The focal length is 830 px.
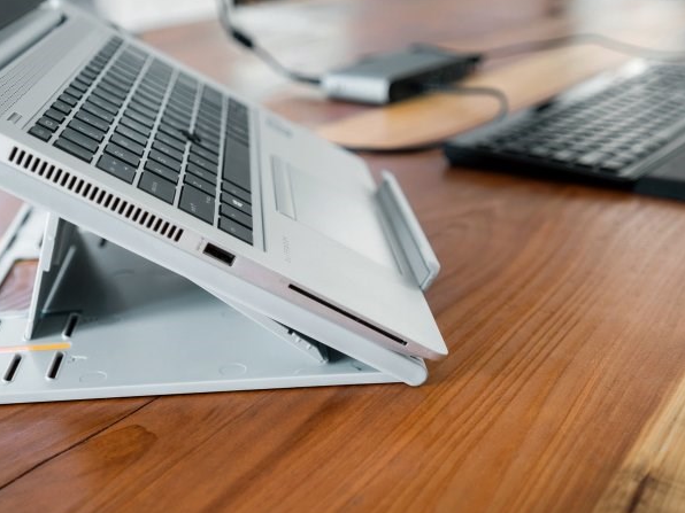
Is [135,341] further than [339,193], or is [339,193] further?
[339,193]

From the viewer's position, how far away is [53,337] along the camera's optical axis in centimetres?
40

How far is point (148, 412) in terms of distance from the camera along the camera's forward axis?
0.36m

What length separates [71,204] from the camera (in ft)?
1.08

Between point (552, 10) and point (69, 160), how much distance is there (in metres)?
1.35

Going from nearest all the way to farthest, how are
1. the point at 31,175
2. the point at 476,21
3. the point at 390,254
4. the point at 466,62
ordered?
1. the point at 31,175
2. the point at 390,254
3. the point at 466,62
4. the point at 476,21

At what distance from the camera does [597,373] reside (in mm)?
392

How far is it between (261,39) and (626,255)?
34.1 inches

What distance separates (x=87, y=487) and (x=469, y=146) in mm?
458

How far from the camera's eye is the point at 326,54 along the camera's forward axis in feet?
3.78

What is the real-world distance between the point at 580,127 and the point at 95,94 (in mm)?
451

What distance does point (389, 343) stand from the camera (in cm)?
38

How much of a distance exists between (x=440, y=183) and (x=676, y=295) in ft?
0.76

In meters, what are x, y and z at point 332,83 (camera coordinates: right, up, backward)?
(-0.01, 0.19, -0.92)

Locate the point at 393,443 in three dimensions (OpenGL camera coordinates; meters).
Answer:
(0.02, -0.07, -0.34)

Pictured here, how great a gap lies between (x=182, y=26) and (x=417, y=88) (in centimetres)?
60

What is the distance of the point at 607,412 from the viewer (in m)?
0.36

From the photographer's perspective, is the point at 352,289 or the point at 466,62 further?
the point at 466,62

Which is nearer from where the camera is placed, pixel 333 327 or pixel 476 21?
pixel 333 327

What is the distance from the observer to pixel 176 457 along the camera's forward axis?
328 mm

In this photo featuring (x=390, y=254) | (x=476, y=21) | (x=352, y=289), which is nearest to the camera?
(x=352, y=289)

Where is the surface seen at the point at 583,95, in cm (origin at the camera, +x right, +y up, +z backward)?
(24, 16, -83)

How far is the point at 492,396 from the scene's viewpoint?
1.23 ft
